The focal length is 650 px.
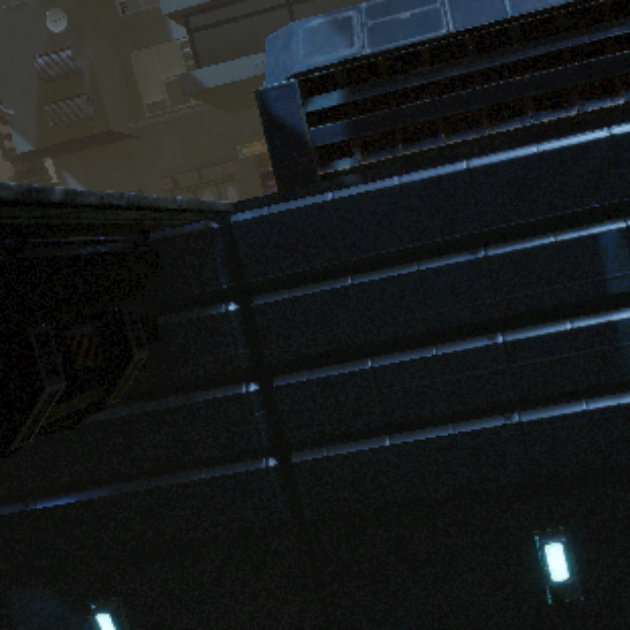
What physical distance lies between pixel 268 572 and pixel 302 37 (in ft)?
21.3

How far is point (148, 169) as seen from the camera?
21.4m

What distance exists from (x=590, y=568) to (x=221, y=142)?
55.6ft

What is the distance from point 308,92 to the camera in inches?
302

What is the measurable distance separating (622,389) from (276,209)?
433cm

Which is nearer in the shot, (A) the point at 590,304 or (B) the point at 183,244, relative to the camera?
(A) the point at 590,304

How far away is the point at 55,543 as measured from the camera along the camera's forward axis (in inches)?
342

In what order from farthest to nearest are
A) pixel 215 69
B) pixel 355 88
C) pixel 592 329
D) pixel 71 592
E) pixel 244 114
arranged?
pixel 244 114
pixel 215 69
pixel 71 592
pixel 355 88
pixel 592 329

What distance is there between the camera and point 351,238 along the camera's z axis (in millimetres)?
7128

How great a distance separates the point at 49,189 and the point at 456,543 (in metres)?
5.62

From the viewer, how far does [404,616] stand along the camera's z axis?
7.81 m

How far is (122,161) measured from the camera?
2165 cm

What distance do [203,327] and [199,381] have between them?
0.67m

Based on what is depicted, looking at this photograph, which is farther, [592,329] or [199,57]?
[199,57]

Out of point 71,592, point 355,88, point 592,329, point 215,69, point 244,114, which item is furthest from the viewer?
point 244,114

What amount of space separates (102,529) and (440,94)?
6.59 meters

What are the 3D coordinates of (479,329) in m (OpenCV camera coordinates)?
(1.86, 0.16, 7.08)

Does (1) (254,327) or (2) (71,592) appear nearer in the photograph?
(1) (254,327)

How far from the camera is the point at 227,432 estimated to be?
7853mm

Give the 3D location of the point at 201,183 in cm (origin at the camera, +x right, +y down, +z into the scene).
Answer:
(-333, -408, 2110)

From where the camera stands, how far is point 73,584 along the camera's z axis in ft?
29.4

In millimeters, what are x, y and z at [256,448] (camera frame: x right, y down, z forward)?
(-627, 1556, 7790)

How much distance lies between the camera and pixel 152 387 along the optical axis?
8.06 meters
